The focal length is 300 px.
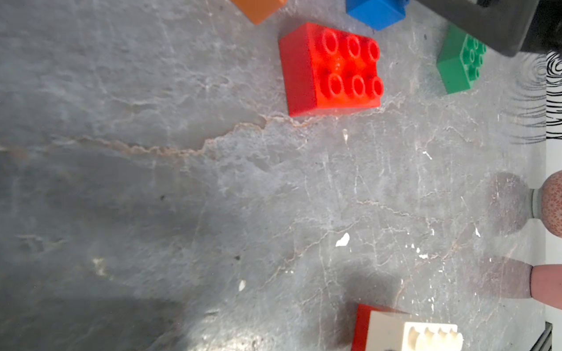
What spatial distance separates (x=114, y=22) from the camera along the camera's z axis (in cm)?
9.7

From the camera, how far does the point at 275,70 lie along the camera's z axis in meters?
0.134

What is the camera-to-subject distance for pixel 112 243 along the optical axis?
92mm

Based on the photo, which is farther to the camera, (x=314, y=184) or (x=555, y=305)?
(x=555, y=305)

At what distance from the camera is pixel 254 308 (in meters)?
0.121

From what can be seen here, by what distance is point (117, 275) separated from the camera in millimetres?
92

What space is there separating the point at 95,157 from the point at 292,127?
78 mm

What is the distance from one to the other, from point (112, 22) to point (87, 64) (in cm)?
1.5

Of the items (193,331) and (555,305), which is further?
(555,305)

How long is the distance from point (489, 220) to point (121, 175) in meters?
0.369

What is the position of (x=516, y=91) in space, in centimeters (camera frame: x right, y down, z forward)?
(35.2, -11.7, 42.0)

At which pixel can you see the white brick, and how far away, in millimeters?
[422, 349], 129 millimeters

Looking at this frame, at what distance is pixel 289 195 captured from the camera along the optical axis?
0.136 metres

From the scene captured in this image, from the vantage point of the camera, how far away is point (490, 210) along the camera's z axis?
0.324 m

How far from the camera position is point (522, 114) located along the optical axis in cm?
43.8

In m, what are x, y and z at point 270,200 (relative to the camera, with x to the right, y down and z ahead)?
(-0.004, 0.010, 0.129)

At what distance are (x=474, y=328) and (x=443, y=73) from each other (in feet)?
0.782

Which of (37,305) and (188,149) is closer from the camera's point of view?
(37,305)
